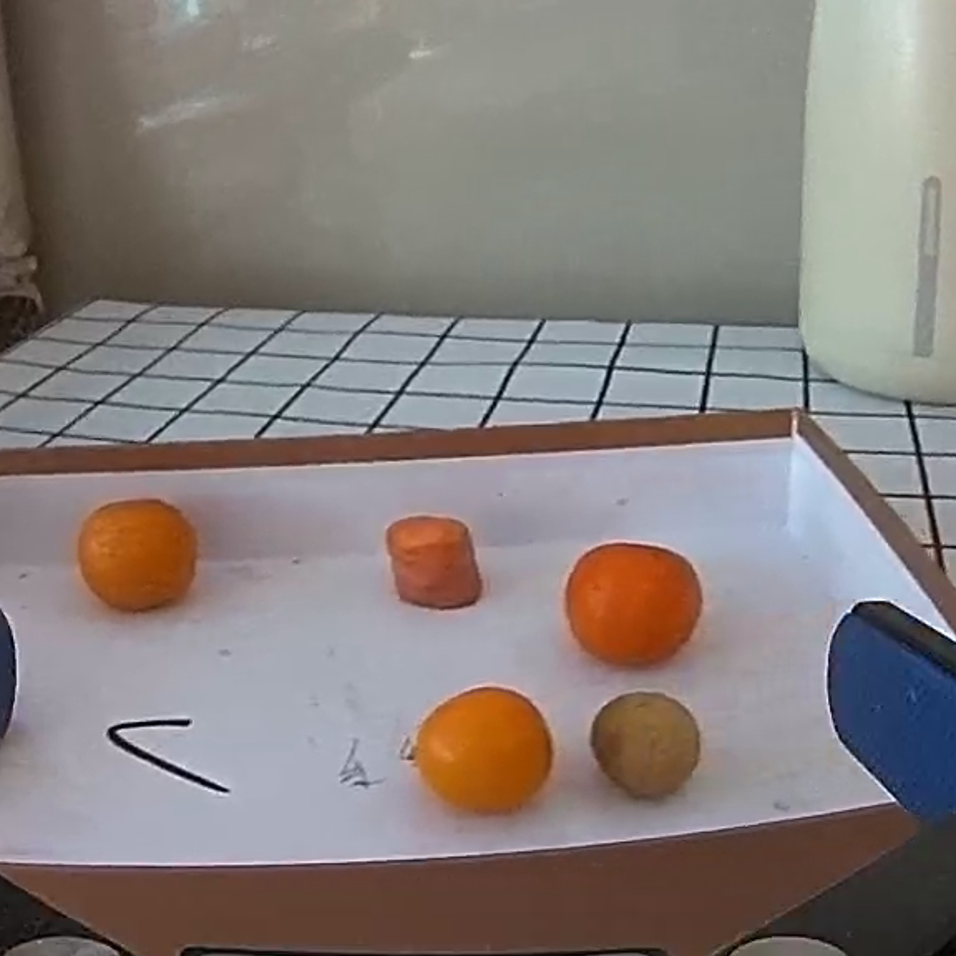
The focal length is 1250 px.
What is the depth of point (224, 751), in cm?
32.5
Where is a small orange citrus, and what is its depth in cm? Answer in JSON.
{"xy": [487, 749], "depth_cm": 28.8}
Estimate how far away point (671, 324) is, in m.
0.653
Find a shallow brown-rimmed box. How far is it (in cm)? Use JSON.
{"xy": [689, 892], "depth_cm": 22.3}
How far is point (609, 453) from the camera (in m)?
0.423
